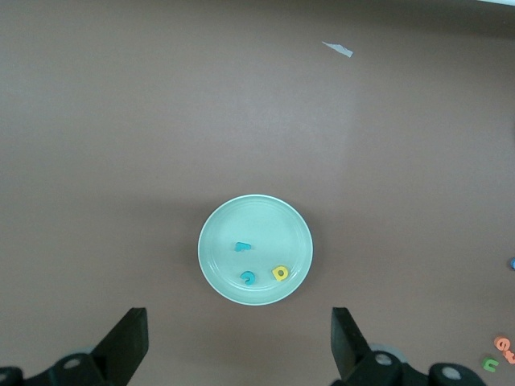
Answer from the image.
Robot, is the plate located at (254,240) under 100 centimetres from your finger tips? yes
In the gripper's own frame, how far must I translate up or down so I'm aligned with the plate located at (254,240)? down 5.2 centimetres
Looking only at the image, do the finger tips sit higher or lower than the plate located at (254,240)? lower
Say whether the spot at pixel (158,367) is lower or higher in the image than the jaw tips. lower
